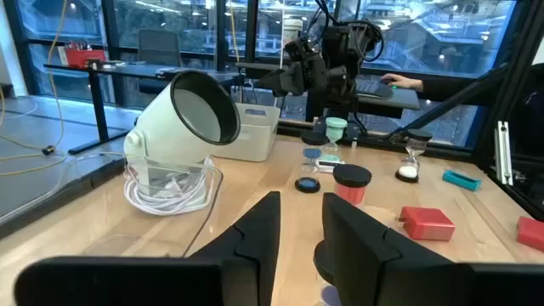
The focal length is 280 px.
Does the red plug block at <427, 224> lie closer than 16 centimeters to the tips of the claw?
no
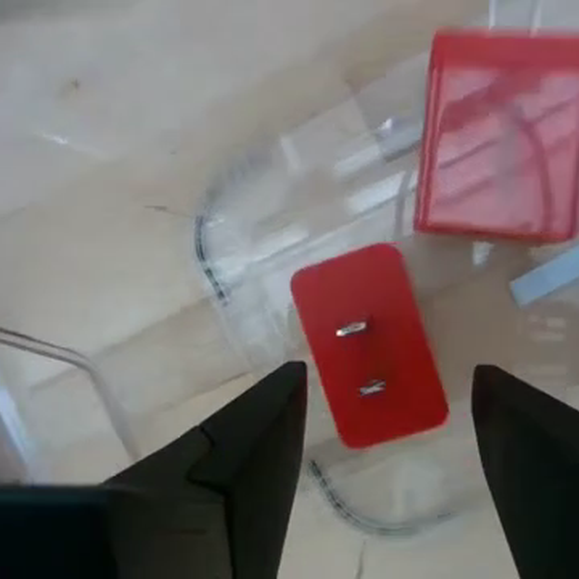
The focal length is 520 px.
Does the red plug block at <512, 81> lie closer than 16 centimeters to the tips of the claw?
yes
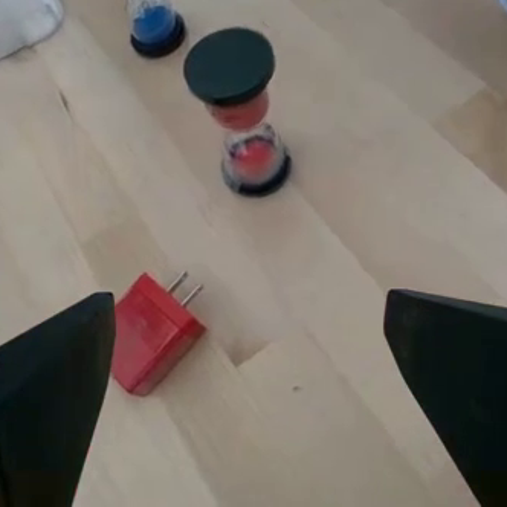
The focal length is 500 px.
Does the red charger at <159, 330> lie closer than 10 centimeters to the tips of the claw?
no
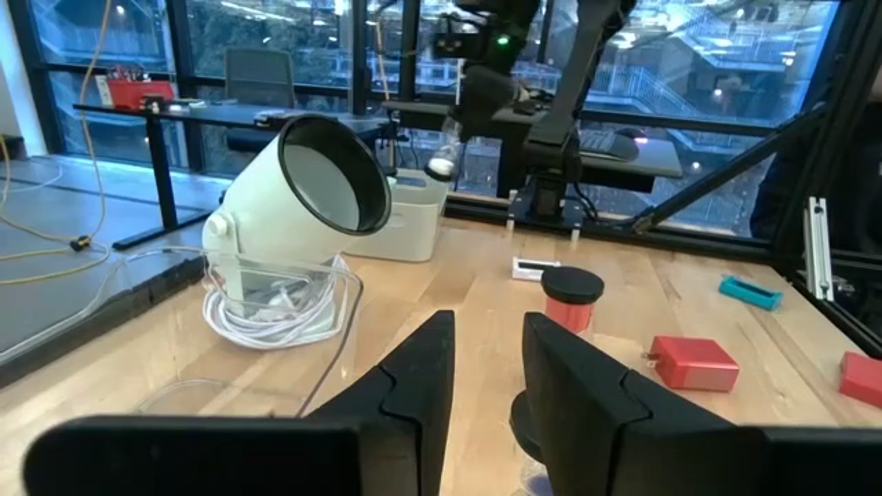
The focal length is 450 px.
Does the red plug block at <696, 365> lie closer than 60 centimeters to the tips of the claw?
yes
